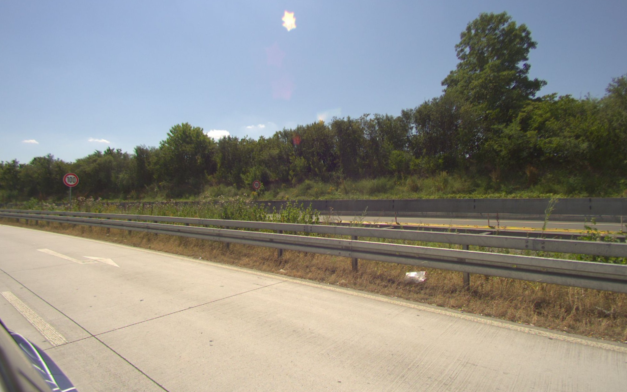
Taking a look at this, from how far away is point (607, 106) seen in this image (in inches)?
736

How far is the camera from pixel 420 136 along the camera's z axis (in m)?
24.8

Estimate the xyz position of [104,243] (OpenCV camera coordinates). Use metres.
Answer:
(-7.27, 1.60, 11.57)

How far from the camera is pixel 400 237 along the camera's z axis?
572 centimetres

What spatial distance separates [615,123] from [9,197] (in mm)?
89492

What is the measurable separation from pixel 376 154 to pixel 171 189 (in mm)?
26857

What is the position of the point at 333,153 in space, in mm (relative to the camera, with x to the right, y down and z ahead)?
(1643, -3520, 28483)

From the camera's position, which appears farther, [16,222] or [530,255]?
[16,222]

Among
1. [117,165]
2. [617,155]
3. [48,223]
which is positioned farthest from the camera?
[117,165]

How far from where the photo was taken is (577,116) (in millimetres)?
17865

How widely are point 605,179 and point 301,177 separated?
20.2 meters

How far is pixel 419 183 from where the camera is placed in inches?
889

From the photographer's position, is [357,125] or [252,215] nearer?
[252,215]

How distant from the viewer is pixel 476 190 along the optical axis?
20099 millimetres

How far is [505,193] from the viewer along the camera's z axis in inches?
725

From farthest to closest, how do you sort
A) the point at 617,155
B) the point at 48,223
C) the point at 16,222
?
the point at 16,222, the point at 48,223, the point at 617,155

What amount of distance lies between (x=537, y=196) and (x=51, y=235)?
23058 mm

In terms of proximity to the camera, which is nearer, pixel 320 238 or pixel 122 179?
pixel 320 238

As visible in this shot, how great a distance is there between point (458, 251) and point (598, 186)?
15.7 meters

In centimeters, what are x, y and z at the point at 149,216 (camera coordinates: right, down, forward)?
(-671, 79, 1364)

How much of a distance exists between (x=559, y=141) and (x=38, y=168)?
76.5m

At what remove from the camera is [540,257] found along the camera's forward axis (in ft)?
19.0

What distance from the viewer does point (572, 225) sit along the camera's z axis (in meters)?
14.4
